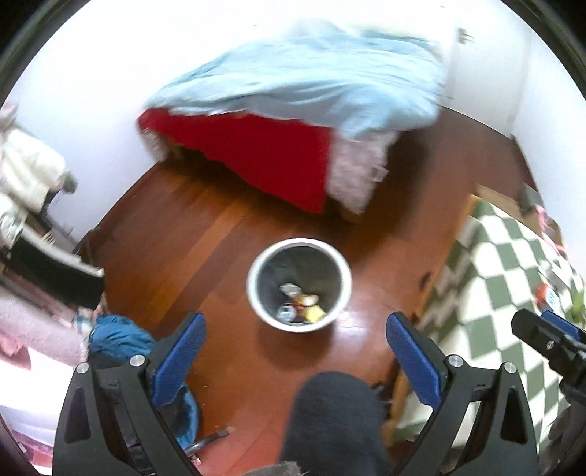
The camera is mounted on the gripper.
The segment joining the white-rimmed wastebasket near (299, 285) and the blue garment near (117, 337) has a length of 0.646 m.
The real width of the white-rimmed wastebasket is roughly 0.251 m.
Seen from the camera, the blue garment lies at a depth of 0.514 m.
